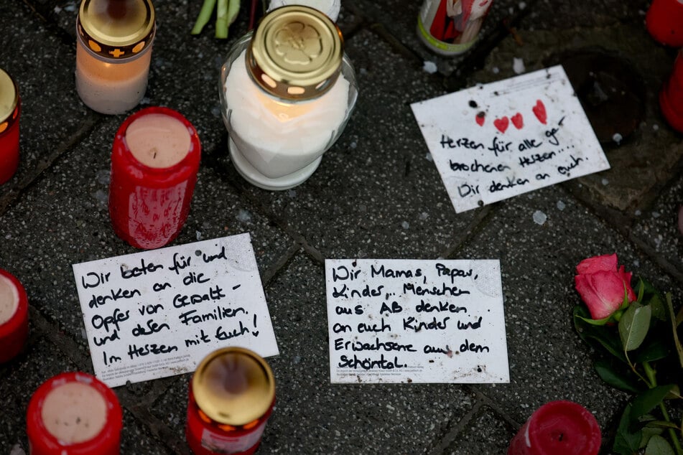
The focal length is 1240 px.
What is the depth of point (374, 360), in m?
1.03
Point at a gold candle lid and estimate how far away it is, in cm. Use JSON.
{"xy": [296, 53], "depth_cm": 89.8}
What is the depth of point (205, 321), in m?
1.02
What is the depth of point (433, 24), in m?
1.10
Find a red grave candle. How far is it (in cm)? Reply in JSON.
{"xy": [152, 176], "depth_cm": 91.3}
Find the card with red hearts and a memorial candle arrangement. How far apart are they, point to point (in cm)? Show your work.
Card with red hearts: pixel (508, 137), depth ≈ 111.1 cm
Memorial candle arrangement: pixel (286, 97), depth ≈ 90.6 cm
Offset across the image ≈ 19.0 cm
Depth offset = 111.1 - 90.6 = 20.5 cm
Total distance = √(offset across the image² + depth offset²) = √(19.0² + 20.5²) = 28.0 cm
